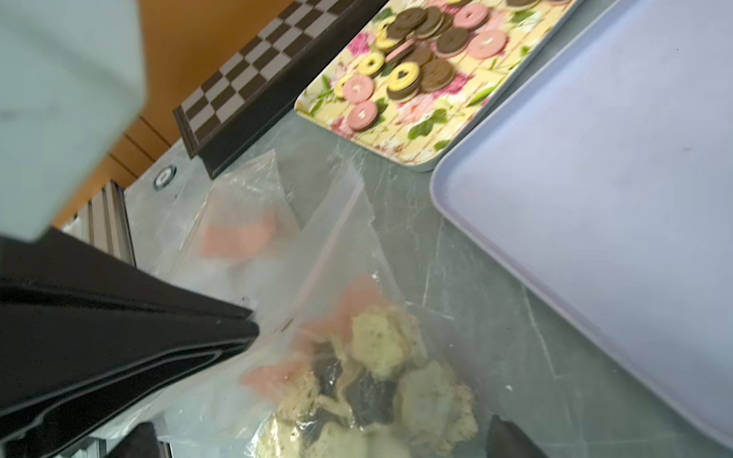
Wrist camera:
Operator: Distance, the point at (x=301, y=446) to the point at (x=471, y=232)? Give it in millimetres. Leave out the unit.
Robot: 159
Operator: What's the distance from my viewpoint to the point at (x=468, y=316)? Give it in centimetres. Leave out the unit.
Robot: 25.4
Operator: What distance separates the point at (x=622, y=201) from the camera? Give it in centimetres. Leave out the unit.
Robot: 24.9
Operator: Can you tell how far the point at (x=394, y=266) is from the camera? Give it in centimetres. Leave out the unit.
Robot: 29.5
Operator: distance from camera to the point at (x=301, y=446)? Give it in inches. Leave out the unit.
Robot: 8.2
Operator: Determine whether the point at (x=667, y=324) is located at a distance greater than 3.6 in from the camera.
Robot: Yes.
